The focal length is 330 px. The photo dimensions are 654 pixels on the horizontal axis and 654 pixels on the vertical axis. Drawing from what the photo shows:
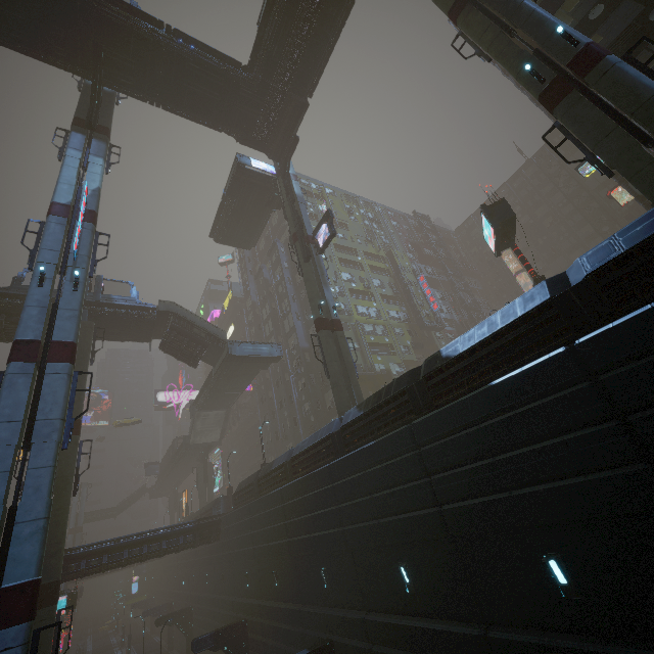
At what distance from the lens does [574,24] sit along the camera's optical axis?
17.7 metres

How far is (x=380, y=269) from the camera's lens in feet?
181

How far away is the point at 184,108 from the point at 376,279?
110ft

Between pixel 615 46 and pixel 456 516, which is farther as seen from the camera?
pixel 615 46

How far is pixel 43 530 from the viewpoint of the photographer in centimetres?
1145

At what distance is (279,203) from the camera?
35.9m

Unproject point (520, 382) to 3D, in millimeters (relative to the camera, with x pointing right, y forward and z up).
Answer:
(5311, 8969, -1527)

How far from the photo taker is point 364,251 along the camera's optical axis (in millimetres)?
54969

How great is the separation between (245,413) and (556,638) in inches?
2223

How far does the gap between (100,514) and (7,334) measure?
194 ft

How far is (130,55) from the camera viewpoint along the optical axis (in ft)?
77.9

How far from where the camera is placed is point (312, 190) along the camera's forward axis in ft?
184

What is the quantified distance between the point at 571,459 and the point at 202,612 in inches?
1547

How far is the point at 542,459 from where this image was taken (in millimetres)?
8383

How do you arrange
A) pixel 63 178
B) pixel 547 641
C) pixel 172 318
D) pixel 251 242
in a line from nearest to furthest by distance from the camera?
1. pixel 547 641
2. pixel 63 178
3. pixel 172 318
4. pixel 251 242

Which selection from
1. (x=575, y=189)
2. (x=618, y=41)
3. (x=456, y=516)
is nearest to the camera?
(x=456, y=516)

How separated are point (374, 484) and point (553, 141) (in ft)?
252

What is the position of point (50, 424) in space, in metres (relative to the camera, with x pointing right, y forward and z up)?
(-11.04, 13.05, -3.90)

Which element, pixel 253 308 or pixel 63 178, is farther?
pixel 253 308

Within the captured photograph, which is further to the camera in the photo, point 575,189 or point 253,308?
point 575,189

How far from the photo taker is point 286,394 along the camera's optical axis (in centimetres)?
4284

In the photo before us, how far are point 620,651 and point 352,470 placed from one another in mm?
9334

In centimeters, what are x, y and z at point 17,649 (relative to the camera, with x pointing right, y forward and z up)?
(-929, 983, -969)
